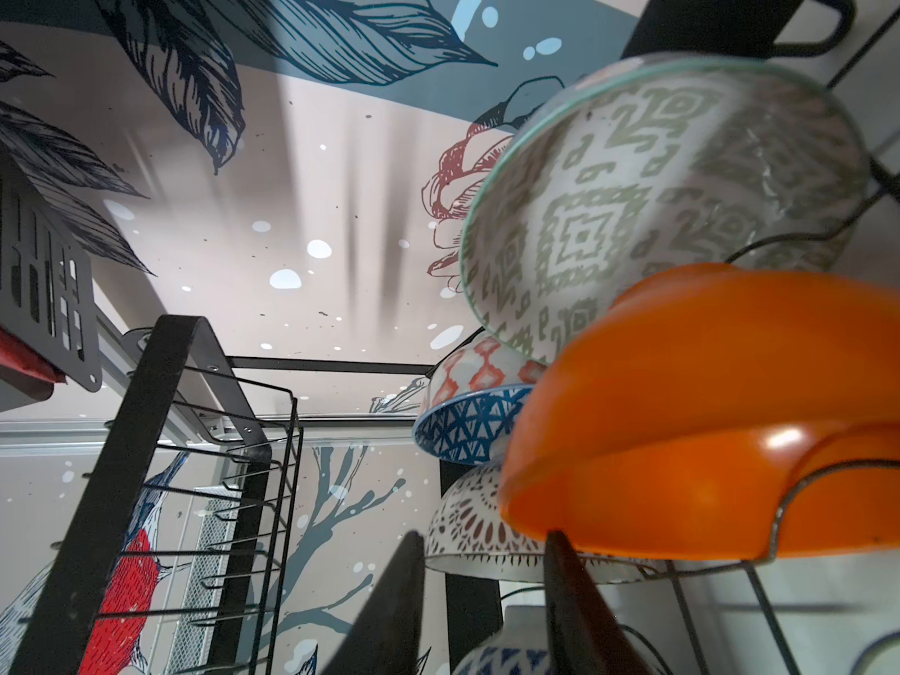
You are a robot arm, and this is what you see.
Relative to the jaws, the side-to-side position of the grey-green patterned bowl located at (682, 158) is 3 inches right.
Expressed in the hand's own frame, the displacement to the orange bowl located at (738, 378) is 1 inch right, 2 inches up and 1 inch back.
From the wrist cam's viewpoint, getting the tool on the grey-green patterned bowl located at (682, 158) means going up.
The fingertips would come level with the grey-green patterned bowl located at (682, 158) after a forward move of 4 inches.
